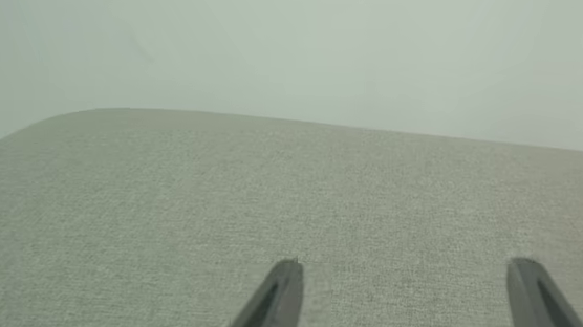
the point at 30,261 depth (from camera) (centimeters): 30
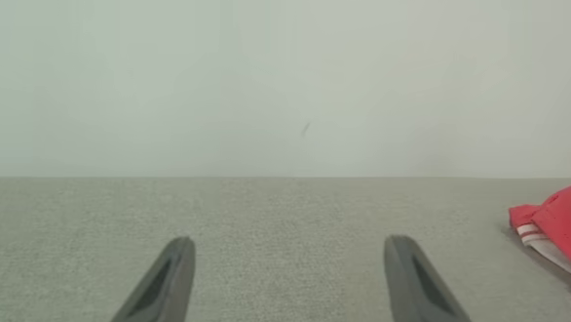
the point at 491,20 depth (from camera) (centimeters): 65
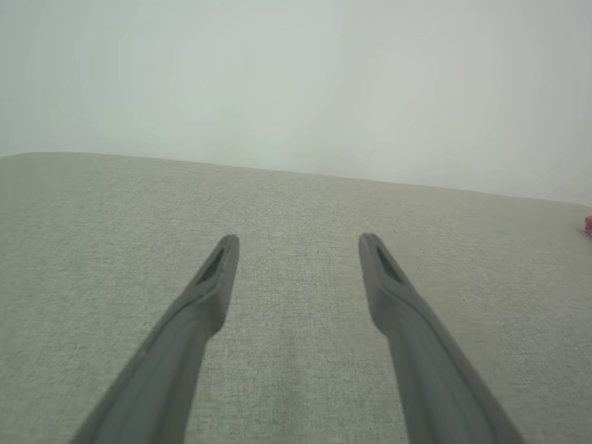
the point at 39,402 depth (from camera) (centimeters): 15
